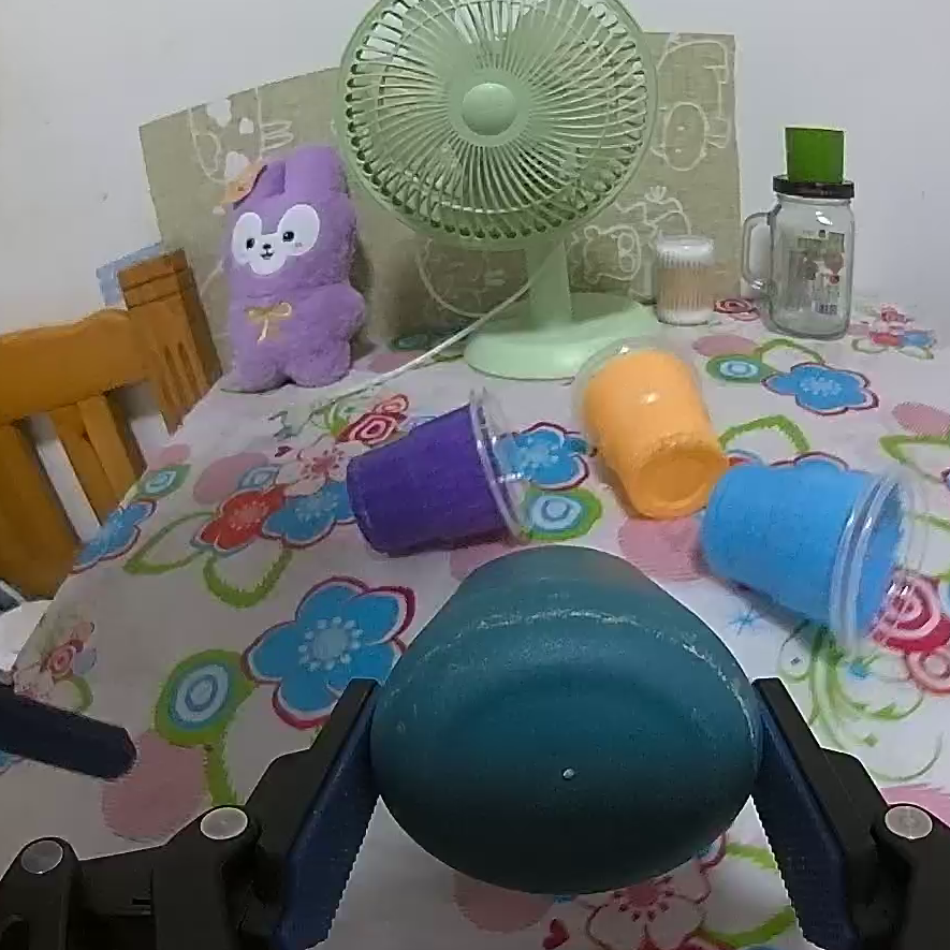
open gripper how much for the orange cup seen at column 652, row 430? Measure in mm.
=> Something like 64mm.
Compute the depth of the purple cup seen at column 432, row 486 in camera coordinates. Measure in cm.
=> It's roughly 30.4cm from the lens.
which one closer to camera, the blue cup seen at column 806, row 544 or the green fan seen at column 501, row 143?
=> The blue cup is nearer the lens.
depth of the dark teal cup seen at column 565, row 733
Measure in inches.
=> It's 3.6in away.
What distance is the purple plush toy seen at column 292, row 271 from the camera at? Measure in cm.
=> It's 50.8cm away.
